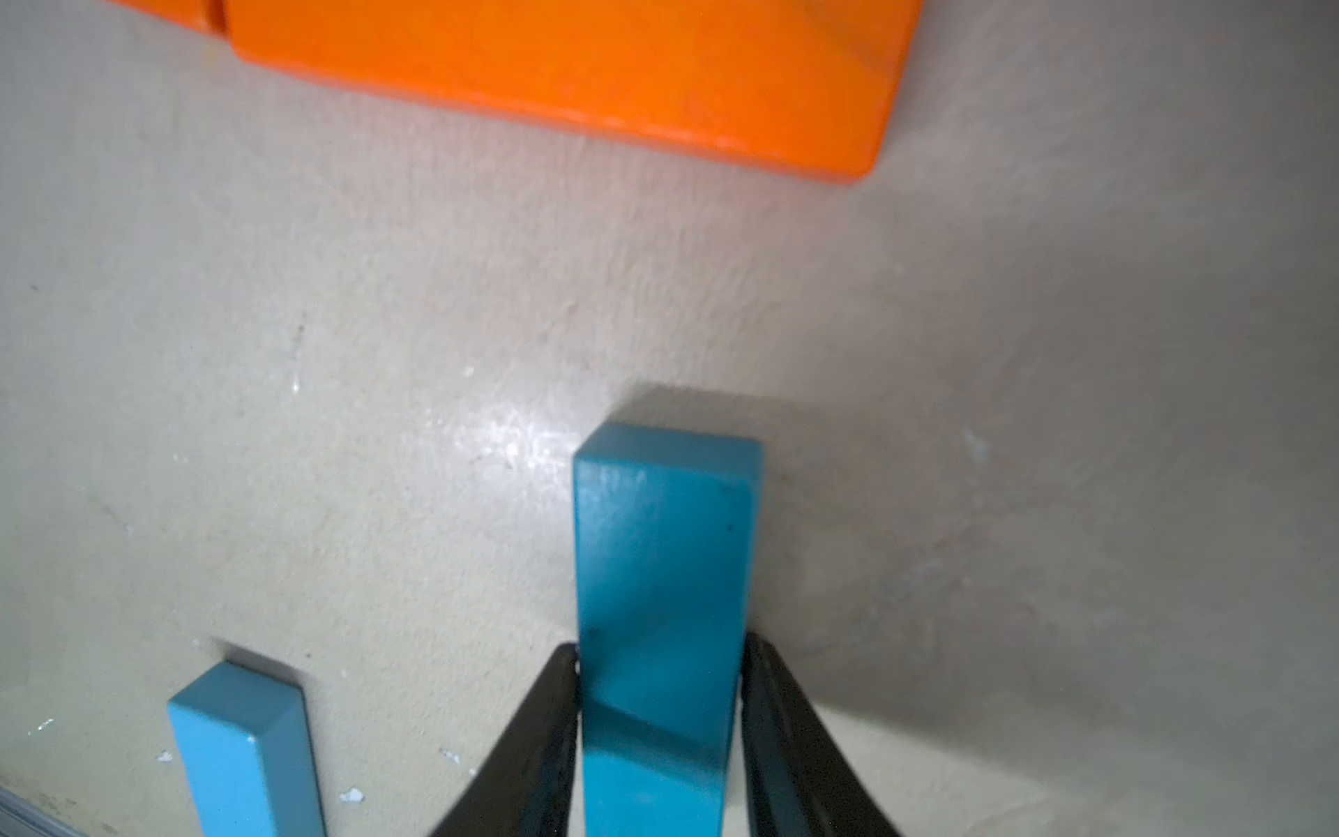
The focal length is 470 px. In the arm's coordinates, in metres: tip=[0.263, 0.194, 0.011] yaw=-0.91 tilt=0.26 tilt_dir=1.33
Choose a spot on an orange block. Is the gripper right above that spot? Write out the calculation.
Orange block: pixel (764, 82)
Where the gripper would land: (664, 684)
Gap right in the picture ≈ 0.013 m
Gap up in the picture ≈ 0.095 m
Picture right, in the arm's axes = (cos(yaw), sin(yaw)) = (cos(-0.91), sin(-0.91)) = (0.614, -0.790)
Picture up, in the arm's axes = (-sin(yaw), cos(yaw)) = (0.790, 0.614)
Move = gap right × picture right + gap up × picture up = 0.013 × (0.614, -0.790) + 0.095 × (0.790, 0.614) = (0.083, 0.048) m
Goal = tip + move = (0.263, 0.194) + (0.083, 0.048) = (0.346, 0.242) m
Length of the move = √(0.083² + 0.048²) = 0.096 m
Lined up (within 0.02 m)? 0.096 ≥ 0.02, so no
